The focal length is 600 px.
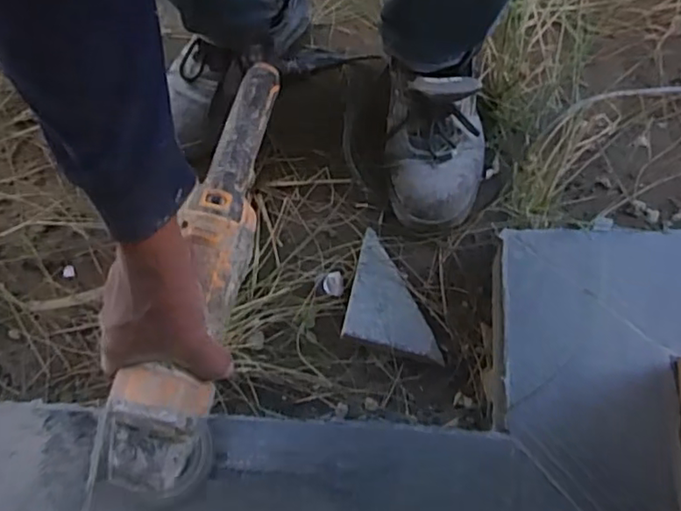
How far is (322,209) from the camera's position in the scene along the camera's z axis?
70.5 cm

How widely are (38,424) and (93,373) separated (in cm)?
11.6

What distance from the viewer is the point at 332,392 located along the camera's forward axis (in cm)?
62.9

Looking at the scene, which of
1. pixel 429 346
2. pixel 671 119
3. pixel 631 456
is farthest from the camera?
pixel 671 119

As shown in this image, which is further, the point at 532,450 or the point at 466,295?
the point at 466,295

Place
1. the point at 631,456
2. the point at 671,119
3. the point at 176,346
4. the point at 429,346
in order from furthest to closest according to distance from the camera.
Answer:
1. the point at 671,119
2. the point at 429,346
3. the point at 631,456
4. the point at 176,346

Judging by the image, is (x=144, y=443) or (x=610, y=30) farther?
(x=610, y=30)

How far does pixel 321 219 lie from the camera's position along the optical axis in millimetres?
699

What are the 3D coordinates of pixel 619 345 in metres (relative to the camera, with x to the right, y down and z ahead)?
(0.245, 0.079, 0.510)

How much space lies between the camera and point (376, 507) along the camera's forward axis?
487 millimetres

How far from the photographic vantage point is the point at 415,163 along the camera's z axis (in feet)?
2.165

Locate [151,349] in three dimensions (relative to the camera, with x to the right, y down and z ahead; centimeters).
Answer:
(-13.5, 6.7, 43.4)

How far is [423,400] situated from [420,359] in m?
0.042

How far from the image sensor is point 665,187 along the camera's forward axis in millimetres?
681

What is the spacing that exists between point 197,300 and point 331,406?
0.241m

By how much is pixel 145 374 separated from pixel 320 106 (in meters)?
0.433

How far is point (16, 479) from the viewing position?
0.528m

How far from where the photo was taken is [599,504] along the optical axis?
46.8 cm

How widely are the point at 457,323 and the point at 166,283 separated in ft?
1.098

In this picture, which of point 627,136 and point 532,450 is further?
point 627,136

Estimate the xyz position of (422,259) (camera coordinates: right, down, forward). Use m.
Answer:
(0.093, 0.005, 0.669)

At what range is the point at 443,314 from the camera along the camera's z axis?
645 mm

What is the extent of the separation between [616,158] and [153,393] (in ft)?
1.866
